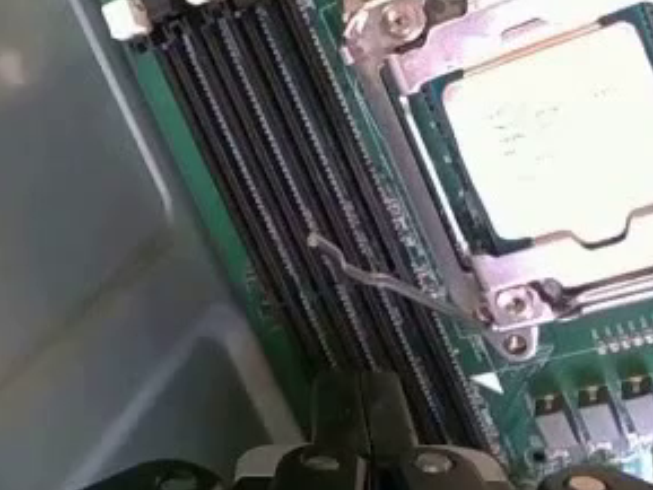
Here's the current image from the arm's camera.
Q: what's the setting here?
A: inside a computer, over a green circuit board
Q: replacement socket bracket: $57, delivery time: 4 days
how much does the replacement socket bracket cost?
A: $57
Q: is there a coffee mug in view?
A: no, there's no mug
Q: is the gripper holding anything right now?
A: no, its black fingers look closed with nothing between them.
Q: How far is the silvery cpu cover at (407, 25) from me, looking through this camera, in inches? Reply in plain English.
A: The camera is 7.3 inches from the silvery cpu cover at (407, 25).
